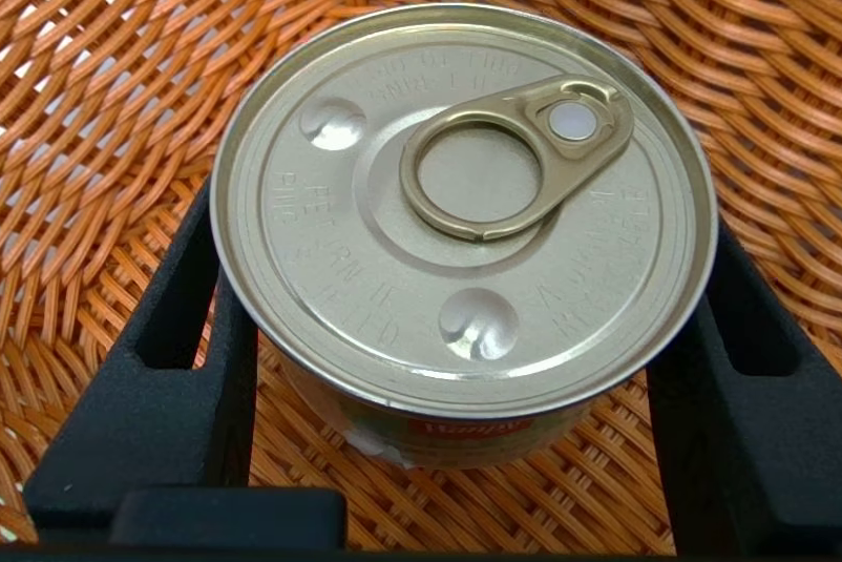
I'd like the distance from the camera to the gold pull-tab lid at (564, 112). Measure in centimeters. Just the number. 10
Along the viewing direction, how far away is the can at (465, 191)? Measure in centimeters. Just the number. 9
